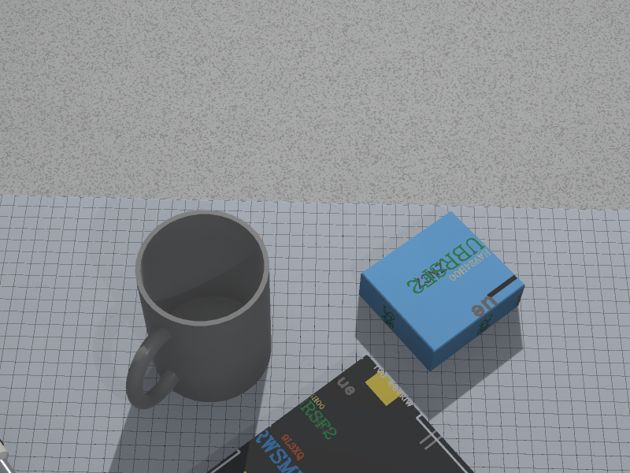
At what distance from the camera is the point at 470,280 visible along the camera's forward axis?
31.58 inches

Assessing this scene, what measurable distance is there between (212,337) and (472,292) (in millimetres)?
183

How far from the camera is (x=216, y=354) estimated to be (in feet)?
2.394

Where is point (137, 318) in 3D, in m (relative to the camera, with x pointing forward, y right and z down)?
(0.816, -0.117, 0.054)

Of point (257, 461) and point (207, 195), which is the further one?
point (207, 195)

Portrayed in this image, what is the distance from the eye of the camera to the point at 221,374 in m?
0.754

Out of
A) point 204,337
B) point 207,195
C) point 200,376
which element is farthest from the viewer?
point 207,195

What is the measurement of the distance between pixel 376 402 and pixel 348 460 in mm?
42

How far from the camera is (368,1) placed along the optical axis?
211.0cm

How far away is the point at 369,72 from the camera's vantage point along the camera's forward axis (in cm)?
203.0

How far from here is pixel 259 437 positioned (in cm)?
74.6

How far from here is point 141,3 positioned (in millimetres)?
2098

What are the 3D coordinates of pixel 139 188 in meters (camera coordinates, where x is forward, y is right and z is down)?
(1.904, -0.269, -0.074)

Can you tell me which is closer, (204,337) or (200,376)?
(204,337)

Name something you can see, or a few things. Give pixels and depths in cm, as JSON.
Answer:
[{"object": "box", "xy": [440, 290], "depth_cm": 79.8}]

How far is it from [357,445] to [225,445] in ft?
0.282

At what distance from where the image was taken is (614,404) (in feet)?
2.595

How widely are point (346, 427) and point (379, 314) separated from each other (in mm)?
95
